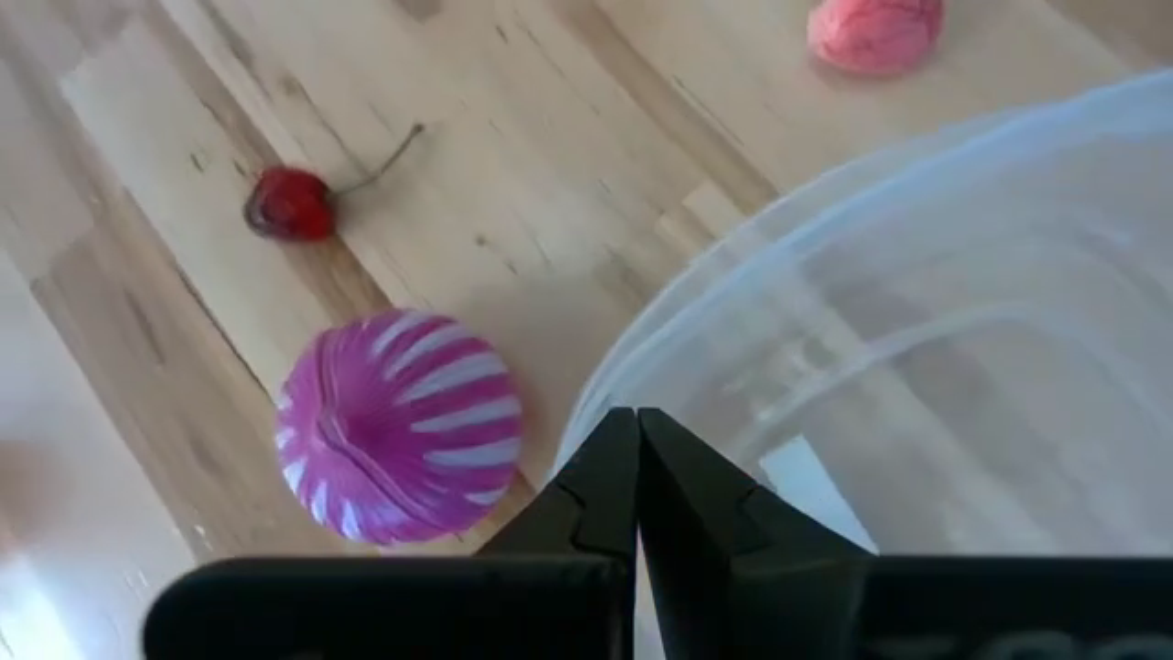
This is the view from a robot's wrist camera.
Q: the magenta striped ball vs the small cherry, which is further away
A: The small cherry.
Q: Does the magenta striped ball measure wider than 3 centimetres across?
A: Yes.
